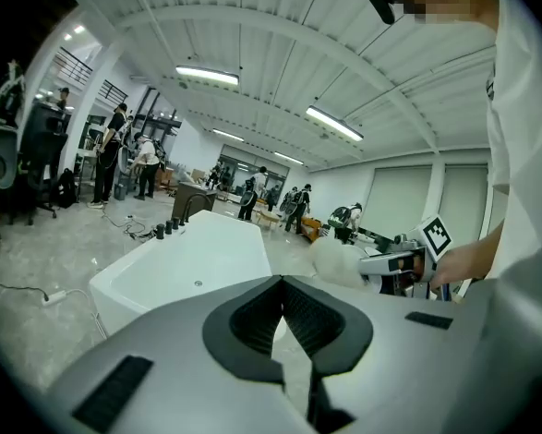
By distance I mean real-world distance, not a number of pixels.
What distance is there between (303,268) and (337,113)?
119.25 inches

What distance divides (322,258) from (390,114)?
2845 mm

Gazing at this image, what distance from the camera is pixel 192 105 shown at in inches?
135.47

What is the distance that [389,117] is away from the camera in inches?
61.69

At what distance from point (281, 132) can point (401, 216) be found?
4.008 meters

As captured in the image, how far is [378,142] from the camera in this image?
2.429 m

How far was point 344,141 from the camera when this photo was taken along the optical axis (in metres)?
3.070

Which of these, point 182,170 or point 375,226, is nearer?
point 375,226

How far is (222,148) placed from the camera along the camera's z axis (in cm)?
494.5

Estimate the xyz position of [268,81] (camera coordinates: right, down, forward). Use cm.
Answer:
(-9.5, -243.4, 189.3)

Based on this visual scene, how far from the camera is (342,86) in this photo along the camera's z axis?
1451 mm

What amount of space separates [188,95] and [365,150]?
16.824 ft

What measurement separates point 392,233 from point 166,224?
11.816 ft

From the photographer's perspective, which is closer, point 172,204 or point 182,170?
point 172,204

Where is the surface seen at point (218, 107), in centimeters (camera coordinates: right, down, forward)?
(-160.2, -318.2, 332.5)

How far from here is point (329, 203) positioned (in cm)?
472.4

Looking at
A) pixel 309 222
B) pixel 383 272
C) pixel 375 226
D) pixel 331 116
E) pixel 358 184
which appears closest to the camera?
pixel 383 272

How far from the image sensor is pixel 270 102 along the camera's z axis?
2508 mm

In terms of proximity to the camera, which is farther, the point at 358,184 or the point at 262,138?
the point at 262,138

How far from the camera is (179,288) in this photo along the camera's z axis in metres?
0.500

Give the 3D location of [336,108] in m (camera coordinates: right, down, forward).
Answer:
(1.196, -2.024, 2.009)

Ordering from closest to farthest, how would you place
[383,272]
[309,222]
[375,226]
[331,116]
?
[383,272] < [331,116] < [375,226] < [309,222]

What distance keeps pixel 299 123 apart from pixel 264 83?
1.186 m
